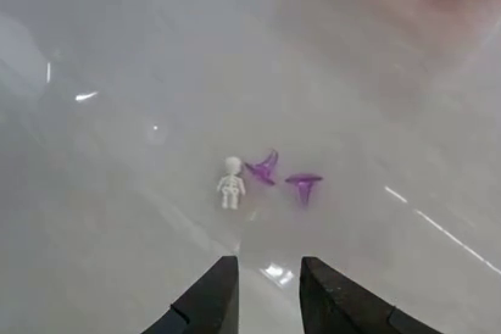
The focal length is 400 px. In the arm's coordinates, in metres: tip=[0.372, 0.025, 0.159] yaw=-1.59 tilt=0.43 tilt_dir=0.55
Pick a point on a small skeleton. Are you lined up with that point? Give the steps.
Small skeleton: pixel (232, 182)
Going straight down, the gripper lands at: (315, 240)
Offset right in the image ≈ -0.055 m
Offset up in the image ≈ 0.039 m
Image right, in the arm's axes = (cos(yaw), sin(yaw)) = (cos(-1.59), sin(-1.59)) = (-0.019, -1.000)
Image up, in the arm's axes = (-sin(yaw), cos(yaw)) = (1.000, -0.019)
Move = offset right × image right + offset up × image up = -0.055 × (-0.019, -1.000) + 0.039 × (1.000, -0.019) = (0.040, 0.054) m
New position = tip + move = (0.372, 0.025) + (0.040, 0.054) = (0.412, 0.079) m
Distance to move = √(0.040² + 0.054²) = 0.067 m
Lined up (within 0.02 m)? 0.067 ≥ 0.02, so no
